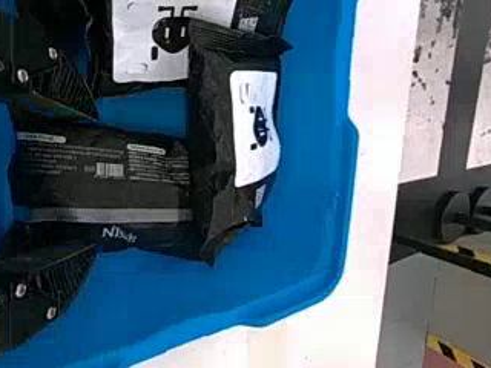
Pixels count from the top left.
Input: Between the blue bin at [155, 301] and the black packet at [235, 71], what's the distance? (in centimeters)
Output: 14.1 cm
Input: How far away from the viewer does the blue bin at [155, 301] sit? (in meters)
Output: 0.199 m
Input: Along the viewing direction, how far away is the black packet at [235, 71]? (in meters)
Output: 0.181 m
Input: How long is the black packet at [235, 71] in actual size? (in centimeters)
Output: 12.2 cm
